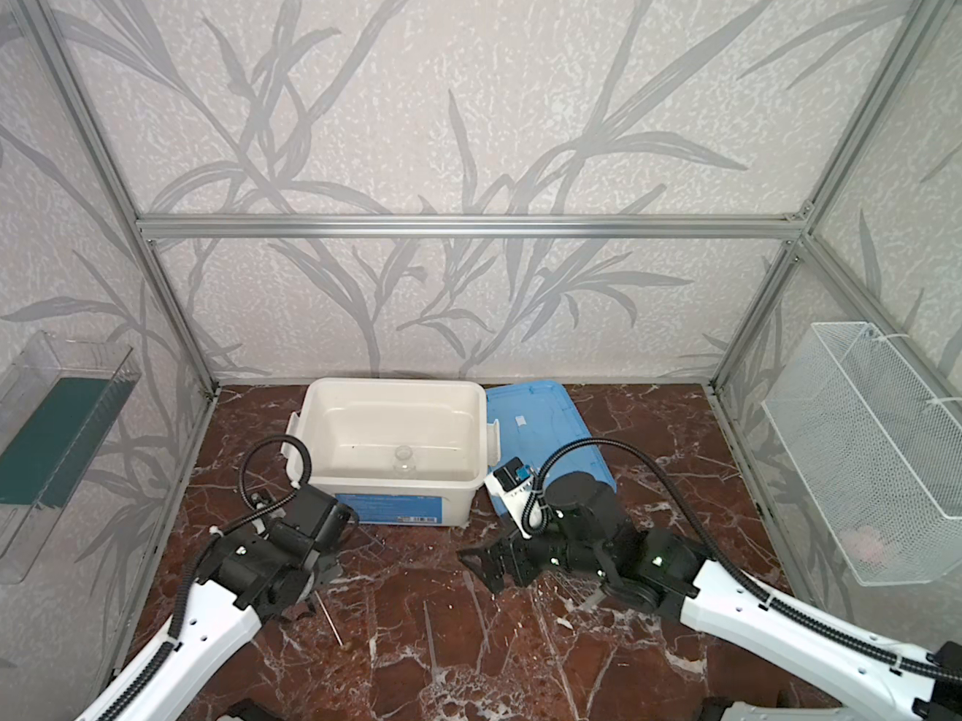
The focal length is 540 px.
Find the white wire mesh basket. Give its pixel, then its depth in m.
(905, 490), 0.642 m
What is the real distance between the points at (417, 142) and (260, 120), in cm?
24.9
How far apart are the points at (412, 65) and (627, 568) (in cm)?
75.8
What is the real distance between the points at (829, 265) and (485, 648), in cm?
85.5
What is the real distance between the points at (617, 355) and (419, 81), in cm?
70.5
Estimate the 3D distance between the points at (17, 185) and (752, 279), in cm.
124.9
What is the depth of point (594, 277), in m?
1.075
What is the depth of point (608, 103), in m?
0.838
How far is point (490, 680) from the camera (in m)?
0.827
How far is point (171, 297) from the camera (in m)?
1.063
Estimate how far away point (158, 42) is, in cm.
76.7
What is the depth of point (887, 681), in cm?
42.0
